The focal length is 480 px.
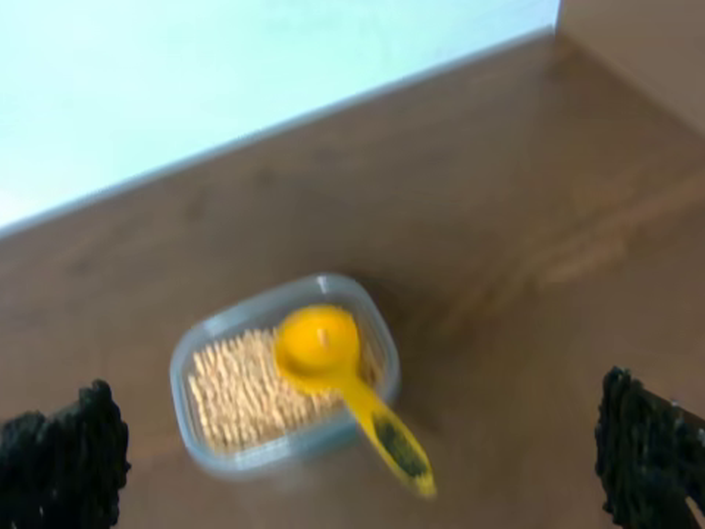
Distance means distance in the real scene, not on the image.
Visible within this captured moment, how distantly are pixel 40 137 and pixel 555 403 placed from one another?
22.21 inches

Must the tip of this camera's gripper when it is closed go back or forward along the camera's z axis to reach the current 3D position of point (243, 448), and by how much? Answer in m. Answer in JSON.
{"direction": "forward", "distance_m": 0.223}

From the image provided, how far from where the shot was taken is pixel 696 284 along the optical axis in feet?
1.38

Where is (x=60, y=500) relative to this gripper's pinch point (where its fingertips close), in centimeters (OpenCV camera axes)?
(-4.8, 0.5, -1.6)

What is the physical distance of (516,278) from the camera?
1.471ft

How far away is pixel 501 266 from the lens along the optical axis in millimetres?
458

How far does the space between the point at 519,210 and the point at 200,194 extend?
36.0cm

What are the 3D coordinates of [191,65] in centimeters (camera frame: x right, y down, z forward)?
(-17.7, -22.0, 52.1)

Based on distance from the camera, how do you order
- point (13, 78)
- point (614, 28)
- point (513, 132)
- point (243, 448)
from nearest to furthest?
point (243, 448)
point (13, 78)
point (513, 132)
point (614, 28)

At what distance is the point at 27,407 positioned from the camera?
42.6 centimetres

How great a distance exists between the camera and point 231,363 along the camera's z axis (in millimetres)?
374

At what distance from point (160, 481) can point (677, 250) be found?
19.61 inches

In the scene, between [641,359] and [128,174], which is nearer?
[641,359]

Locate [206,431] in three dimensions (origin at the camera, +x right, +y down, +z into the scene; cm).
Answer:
(-10.2, 11.7, 33.3)

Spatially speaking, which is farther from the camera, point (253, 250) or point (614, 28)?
point (614, 28)

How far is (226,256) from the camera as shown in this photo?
1.648 ft

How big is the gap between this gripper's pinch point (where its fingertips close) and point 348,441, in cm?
30.1

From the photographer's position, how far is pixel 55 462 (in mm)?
77

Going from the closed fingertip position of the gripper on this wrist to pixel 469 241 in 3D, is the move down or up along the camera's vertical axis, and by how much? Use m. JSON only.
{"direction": "up", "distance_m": 0.057}

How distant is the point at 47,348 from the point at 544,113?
607 mm

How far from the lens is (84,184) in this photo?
56.1 centimetres

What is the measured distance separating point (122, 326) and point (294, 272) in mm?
175

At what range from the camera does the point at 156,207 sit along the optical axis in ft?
1.82

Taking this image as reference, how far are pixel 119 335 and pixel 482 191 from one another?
40.0cm

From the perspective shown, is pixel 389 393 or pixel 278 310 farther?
pixel 278 310

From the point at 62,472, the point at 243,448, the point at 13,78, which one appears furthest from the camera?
the point at 13,78

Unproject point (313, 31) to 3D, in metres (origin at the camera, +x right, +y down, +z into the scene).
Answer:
(-0.046, -0.274, 0.558)
